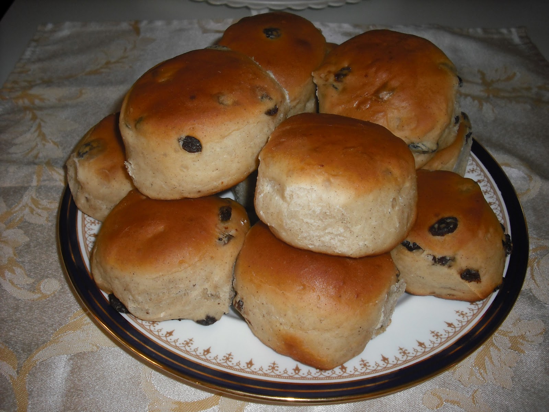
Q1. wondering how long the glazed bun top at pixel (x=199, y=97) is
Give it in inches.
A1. about 3.3 inches

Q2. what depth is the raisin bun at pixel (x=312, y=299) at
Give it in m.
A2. about 0.295 meters

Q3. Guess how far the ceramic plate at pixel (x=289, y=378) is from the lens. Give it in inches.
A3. about 11.9 inches

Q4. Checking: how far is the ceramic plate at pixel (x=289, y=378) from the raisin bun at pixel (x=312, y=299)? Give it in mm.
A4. about 44 millimeters

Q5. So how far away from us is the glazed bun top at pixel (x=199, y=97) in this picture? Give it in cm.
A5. about 30.7 centimeters

